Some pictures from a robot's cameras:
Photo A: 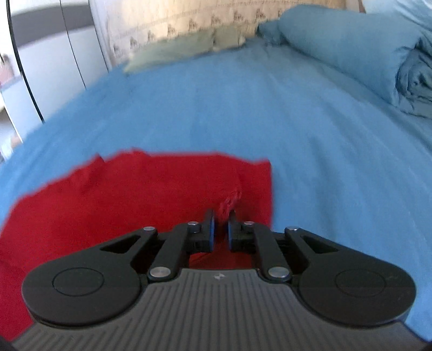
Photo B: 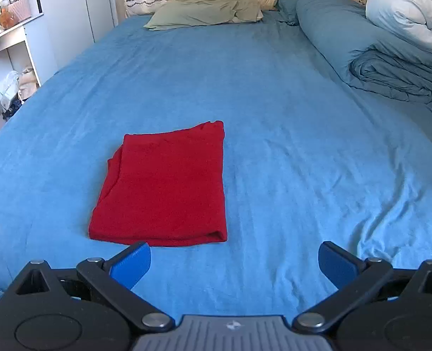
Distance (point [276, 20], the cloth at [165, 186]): 129.5 centimetres.
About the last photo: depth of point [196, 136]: 53.9 centimetres.
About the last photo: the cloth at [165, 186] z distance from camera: 46.1 centimetres.
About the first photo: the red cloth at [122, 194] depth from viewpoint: 19.2 centimetres.
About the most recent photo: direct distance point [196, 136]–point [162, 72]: 43.5 centimetres.
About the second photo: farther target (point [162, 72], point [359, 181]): Point [162, 72].
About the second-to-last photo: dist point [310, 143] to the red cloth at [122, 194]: 21.7 centimetres.
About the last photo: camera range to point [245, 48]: 97.3 centimetres.
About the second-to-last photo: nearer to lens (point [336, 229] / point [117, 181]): Point [336, 229].
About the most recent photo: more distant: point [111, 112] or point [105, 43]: Point [105, 43].
